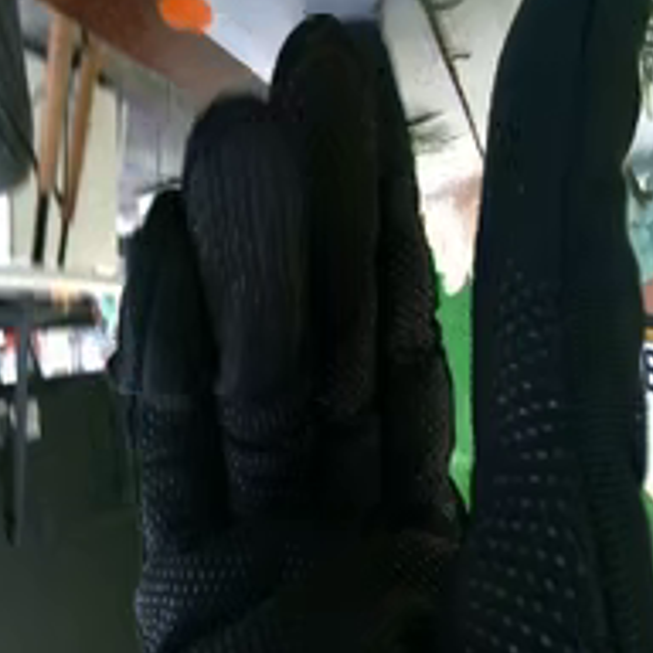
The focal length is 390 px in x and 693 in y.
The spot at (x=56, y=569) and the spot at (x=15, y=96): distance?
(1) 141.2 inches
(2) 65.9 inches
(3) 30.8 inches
3
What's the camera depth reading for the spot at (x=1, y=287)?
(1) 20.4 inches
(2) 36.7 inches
1
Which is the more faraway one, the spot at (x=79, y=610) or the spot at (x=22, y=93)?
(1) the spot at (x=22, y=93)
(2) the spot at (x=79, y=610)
1
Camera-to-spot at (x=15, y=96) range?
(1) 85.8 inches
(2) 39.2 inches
2
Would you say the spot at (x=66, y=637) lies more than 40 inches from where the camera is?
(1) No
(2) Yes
1
